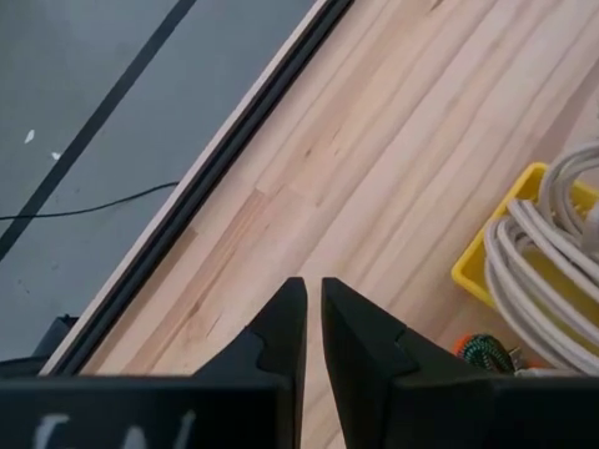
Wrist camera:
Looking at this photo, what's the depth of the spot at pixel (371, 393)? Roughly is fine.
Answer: 3 inches
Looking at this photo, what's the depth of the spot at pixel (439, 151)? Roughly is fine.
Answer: 16 inches
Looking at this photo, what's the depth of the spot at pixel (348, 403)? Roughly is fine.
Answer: 3 inches
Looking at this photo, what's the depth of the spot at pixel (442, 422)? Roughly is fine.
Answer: 2 inches
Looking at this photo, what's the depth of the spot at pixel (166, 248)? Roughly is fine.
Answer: 17 inches
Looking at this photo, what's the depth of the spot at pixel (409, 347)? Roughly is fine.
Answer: 3 inches
